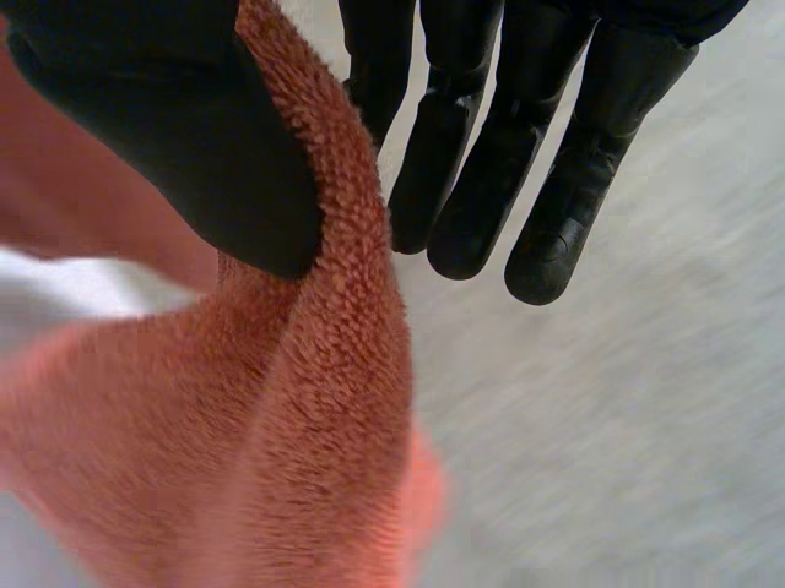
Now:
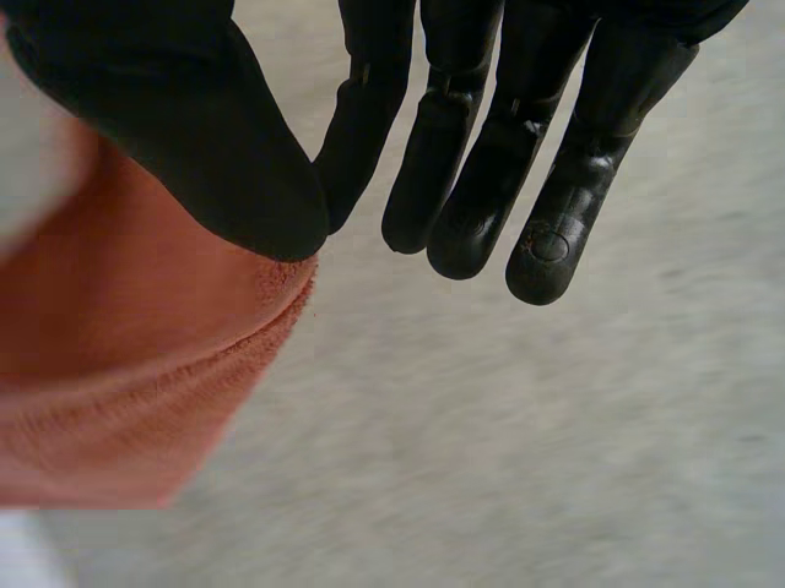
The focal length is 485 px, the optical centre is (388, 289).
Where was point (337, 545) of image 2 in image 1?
out of view
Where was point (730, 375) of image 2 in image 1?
out of view
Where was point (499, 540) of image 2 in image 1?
out of view
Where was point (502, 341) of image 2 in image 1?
[744, 372]
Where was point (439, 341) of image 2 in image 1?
[671, 390]
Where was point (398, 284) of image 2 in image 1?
[604, 343]
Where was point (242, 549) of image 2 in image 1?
out of view
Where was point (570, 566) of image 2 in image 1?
out of view
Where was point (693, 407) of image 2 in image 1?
out of view
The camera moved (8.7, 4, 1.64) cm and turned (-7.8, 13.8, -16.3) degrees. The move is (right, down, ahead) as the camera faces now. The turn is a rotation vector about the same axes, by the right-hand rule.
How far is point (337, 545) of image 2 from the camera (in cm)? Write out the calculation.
Match in image 1: out of view, so can't triangulate
Depth ≈ 57.4 cm
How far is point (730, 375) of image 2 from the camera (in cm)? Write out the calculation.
Match in image 1: out of view, so can't triangulate
Depth ≈ 62.9 cm
